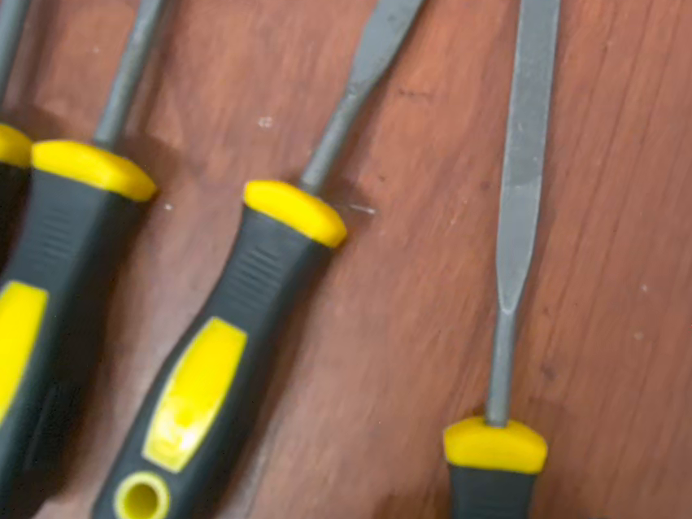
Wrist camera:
What's the camera depth reading for the surface at column 63, row 228? Tell me briefly.
Answer:
The surface at column 63, row 228 sits about 4.1 inches away.
What's the camera depth reading for the surface at column 307, row 70? Tell me briefly.
Answer:
The surface at column 307, row 70 sits about 4.1 inches away.
What's the camera depth reading for the surface at column 102, row 516? Tell me briefly.
Answer:
The surface at column 102, row 516 sits about 3.8 inches away.
What's the camera depth reading for the surface at column 33, row 499? Tell me briefly.
Answer:
The surface at column 33, row 499 sits about 4.2 inches away.
What's the camera depth reading for the surface at column 131, row 199? Tell me briefly.
Answer:
The surface at column 131, row 199 sits about 4.2 inches away.
What's the camera depth reading for the surface at column 74, row 137? Tell me briefly.
Answer:
The surface at column 74, row 137 sits about 4.5 inches away.
Guess how far the surface at column 343, row 210 is from the lens. Tell me briefly.
Answer:
The surface at column 343, row 210 sits about 4.1 inches away.
